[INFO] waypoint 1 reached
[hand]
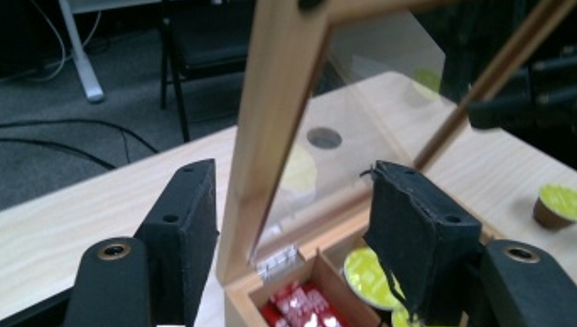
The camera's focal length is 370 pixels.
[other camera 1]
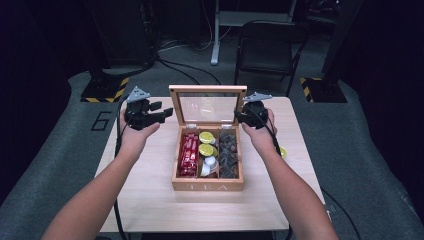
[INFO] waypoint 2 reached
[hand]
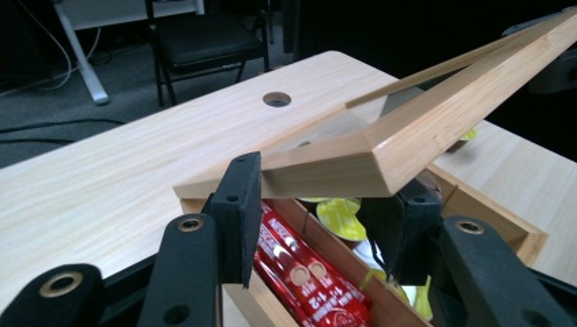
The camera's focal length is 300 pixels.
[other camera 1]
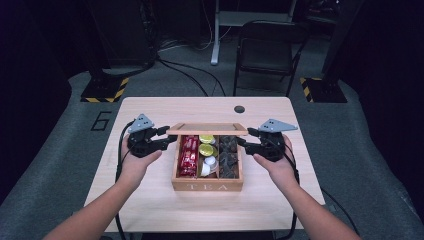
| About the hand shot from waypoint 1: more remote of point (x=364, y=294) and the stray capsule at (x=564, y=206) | The stray capsule at (x=564, y=206). |
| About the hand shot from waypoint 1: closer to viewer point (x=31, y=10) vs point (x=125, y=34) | Point (x=31, y=10). |
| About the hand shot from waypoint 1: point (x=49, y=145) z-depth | 1.33 m. |
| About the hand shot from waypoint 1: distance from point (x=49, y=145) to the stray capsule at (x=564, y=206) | 1.52 m. |
